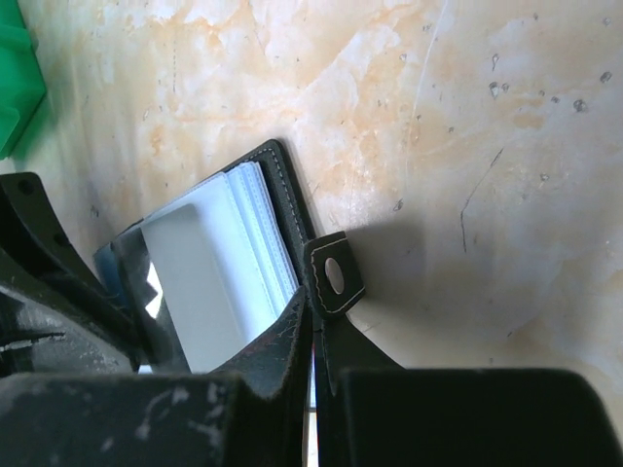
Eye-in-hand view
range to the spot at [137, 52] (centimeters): 20.6
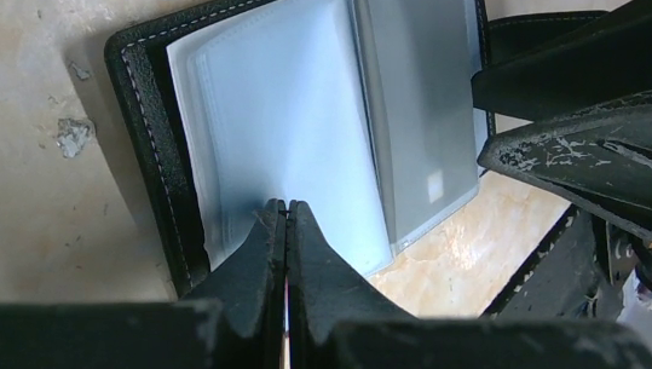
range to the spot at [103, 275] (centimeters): 12.4
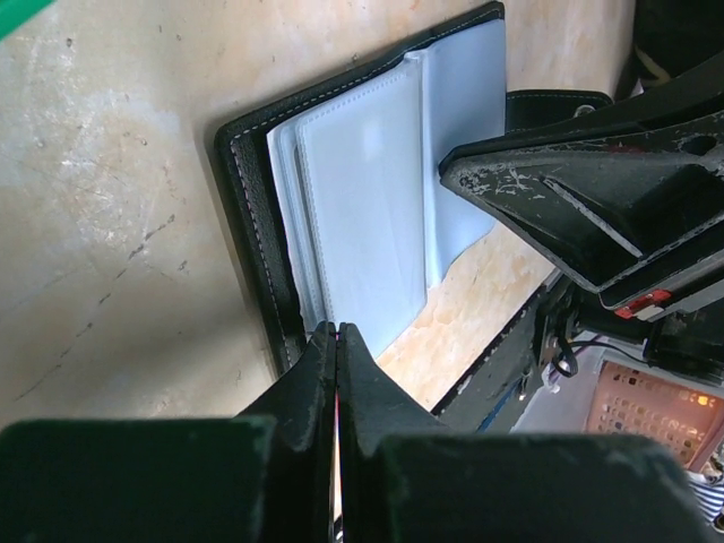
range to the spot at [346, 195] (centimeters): 14.6
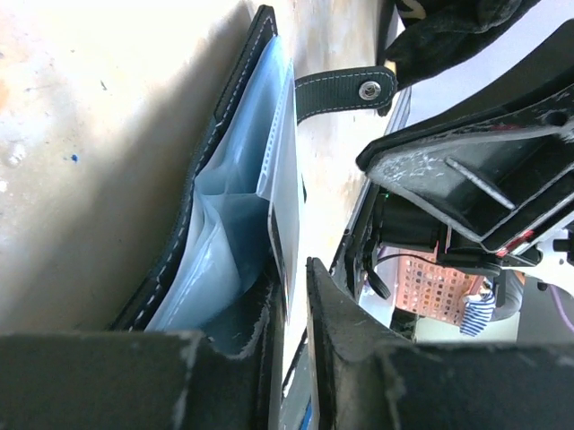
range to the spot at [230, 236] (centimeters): 10.9
